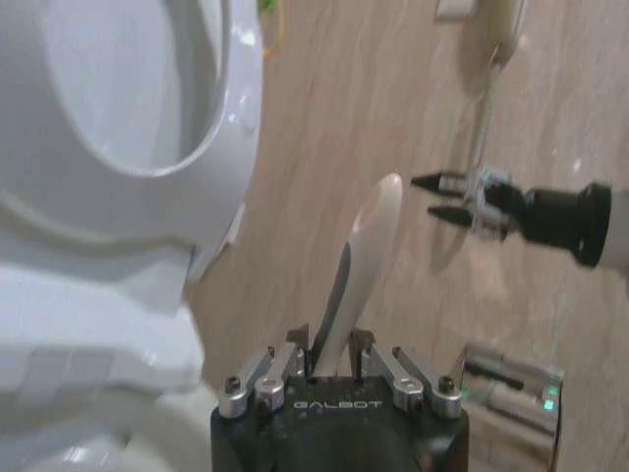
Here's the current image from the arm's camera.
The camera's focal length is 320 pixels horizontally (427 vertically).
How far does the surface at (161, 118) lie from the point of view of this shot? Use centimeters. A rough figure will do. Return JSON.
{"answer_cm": 46}
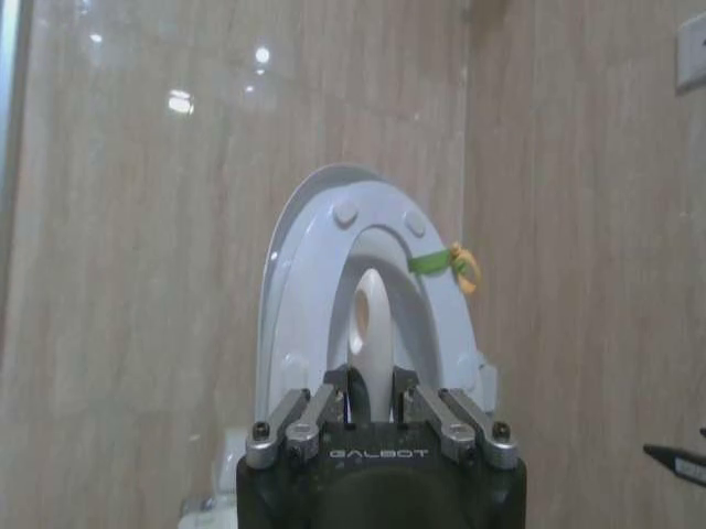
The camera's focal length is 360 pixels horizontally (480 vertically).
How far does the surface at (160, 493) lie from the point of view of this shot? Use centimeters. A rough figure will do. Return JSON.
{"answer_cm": 68}
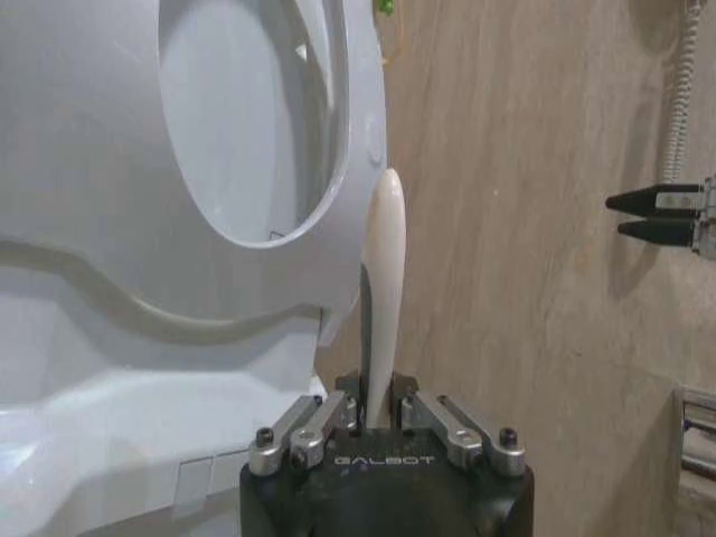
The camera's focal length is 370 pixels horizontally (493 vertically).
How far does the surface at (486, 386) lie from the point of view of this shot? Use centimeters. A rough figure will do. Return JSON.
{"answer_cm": 66}
